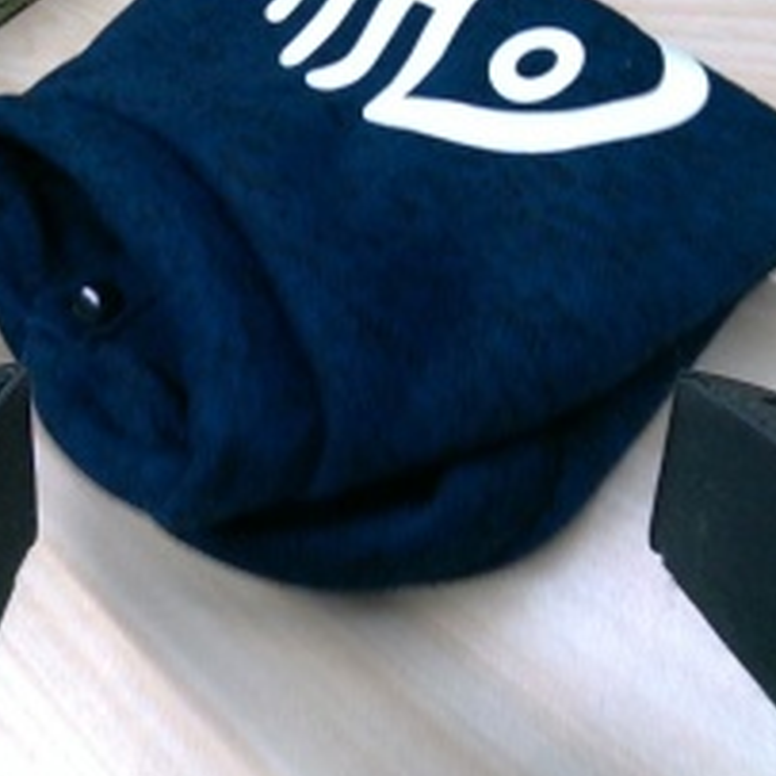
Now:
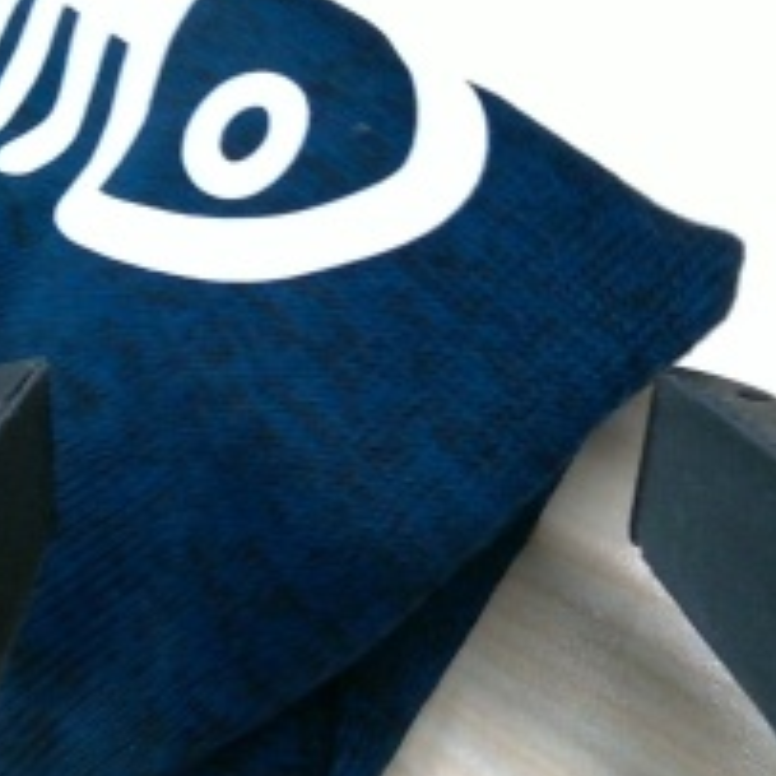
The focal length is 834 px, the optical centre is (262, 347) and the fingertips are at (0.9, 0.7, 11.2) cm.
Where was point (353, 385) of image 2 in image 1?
[621, 208]
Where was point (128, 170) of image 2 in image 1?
[430, 84]
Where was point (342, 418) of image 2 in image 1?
[614, 225]
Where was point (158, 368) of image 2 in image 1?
[463, 200]
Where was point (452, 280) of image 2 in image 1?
[691, 154]
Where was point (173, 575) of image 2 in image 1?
[480, 318]
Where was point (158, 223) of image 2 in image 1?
[465, 113]
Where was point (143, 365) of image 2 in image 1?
[451, 197]
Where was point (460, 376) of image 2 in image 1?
[697, 206]
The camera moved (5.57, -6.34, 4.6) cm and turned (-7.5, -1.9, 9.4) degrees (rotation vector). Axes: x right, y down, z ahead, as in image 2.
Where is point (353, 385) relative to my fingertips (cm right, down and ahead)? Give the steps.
Same point in image 1: (621, 208)
Lens distortion: small
Without the rotation = (621, 208) rotated by (7.5, 1.9, -9.4) degrees = (630, 27)
Parallax in y = 27 - 385 = -358 px
Pixels from centre = 27 - 347 = -320 px
Depth = (focal length * move down - pixels from centre * move ahead) / parallax = (834 * (-6.34) - (-320) * 4.6) / (-358) = (-5287.56 - (-1472)) / (-358) = -3815.56 / (-358) = 10.7 cm
Right of the camera = (x - centre x) * depth / focal length = (353 - 262) * 10.7 / 834 = 1.2 cm
Down from the camera = (y - centre y) * depth / focal length = (385 - 347) * 10.7 / 834 = 0.5 cm
Offset = (right, down, depth) - fingertips = (1.2, 0.5, 10.7) - (0.9, 0.7, 11.2) = (0.3, -0.2, -0.5) cm
If I closed now, would that point be between the fingertips? yes
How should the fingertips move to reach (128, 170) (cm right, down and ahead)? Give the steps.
Same point in image 1: (430, 84)
Lens distortion: small
Without the rotation = (430, 84) rotated by (7.5, 1.9, -9.4) degrees = (411, -72)
Parallax in x = 411 - 128 = 283 px
Pixels from centre = 411 - 262 = 149 px
Depth = (focal length * move right - pixels from centre * move ahead) / parallax = (834 * 5.57 - 149 * 4.6) / 283 = (4645.38 - 685.4) / 283 = 3959.98 / 283 = 14.0 cm
Right of the camera = (x - centre x) * depth / focal length = (128 - 262) * 14.0 / 834 = -2.2 cm
Down from the camera = (y - centre y) * depth / focal length = (170 - 347) * 14.0 / 834 = -3.0 cm
Offset = (right, down, depth) - fingertips = (-2.2, -3.0, 14.0) - (0.9, 0.7, 11.2) = (-3.1, -3.7, 2.8) cm
If I closed now, would that point be between the fingertips? no
